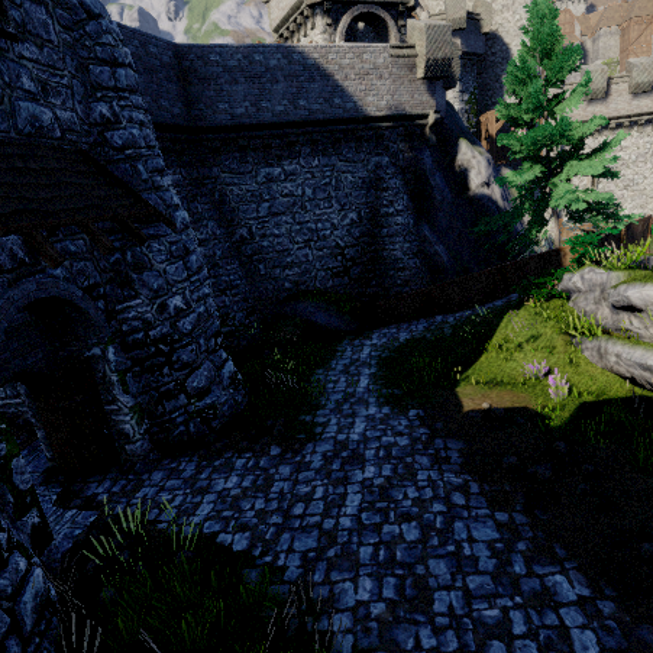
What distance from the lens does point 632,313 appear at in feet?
35.3

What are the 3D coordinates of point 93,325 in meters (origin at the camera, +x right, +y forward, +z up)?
(-4.57, 9.18, 0.00)

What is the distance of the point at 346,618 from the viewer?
18.6 feet

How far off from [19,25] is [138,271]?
4499 millimetres

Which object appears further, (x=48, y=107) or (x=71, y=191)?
(x=48, y=107)

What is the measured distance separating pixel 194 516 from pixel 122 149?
305 inches

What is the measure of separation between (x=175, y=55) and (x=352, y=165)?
25.0 feet

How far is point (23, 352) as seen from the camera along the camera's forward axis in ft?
28.4

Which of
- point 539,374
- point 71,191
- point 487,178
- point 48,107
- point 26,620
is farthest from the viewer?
point 487,178

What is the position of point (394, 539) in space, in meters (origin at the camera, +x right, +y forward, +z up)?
(1.04, 6.89, -3.28)

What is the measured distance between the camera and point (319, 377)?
554 inches

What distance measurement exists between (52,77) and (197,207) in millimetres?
8548

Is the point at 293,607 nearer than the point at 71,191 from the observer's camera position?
Yes

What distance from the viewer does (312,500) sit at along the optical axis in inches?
321

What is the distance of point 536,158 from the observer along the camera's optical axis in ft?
59.0

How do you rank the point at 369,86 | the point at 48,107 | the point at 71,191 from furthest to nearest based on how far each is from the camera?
the point at 369,86
the point at 48,107
the point at 71,191

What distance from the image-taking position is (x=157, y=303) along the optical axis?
10454 millimetres

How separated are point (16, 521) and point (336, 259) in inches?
628

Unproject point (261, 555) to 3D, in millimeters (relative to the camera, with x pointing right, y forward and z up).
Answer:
(-1024, 7066, -3610)

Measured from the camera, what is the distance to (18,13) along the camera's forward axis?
8.18 meters

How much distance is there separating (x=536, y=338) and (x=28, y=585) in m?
12.2

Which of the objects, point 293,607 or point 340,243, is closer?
point 293,607

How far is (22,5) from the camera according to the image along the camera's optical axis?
27.3 feet
